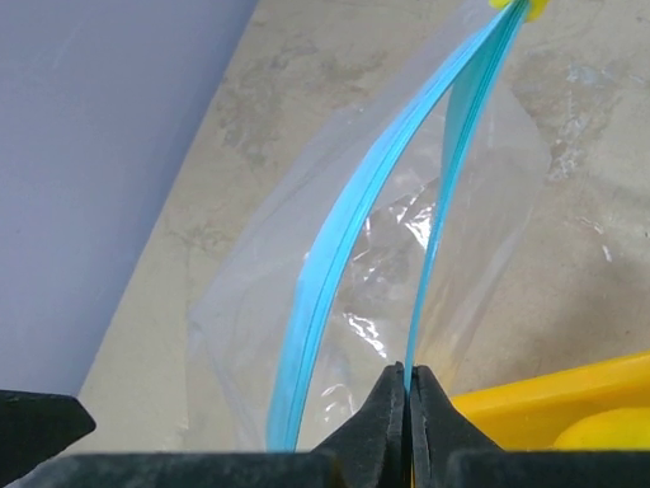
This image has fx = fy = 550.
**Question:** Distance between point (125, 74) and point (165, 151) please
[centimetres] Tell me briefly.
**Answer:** They're about 7.8 cm apart.

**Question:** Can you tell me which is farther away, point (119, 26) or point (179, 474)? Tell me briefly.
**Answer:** Farther: point (119, 26)

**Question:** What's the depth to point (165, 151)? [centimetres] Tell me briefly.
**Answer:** Its depth is about 58.4 cm.

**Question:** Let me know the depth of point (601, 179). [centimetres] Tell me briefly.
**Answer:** Estimated at 27.8 cm.

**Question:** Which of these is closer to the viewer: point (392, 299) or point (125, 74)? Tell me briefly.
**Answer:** Point (392, 299) is nearer the lens.

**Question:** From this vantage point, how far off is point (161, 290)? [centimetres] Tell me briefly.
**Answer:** That's 52.4 cm.

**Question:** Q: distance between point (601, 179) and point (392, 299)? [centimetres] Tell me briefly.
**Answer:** The distance is about 14.5 cm.

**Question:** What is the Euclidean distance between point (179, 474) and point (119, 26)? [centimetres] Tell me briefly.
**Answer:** 56.7 cm

